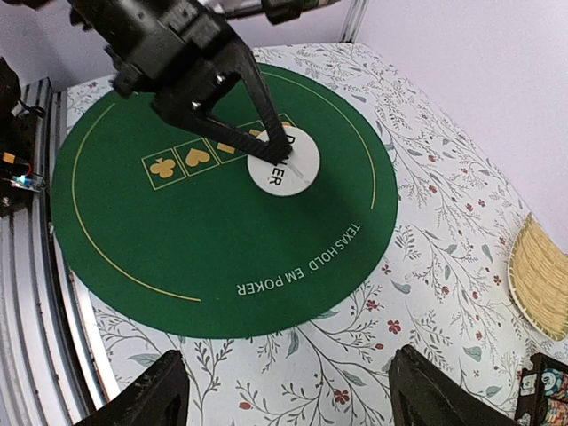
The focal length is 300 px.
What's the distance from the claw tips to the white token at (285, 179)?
About 0.154 metres

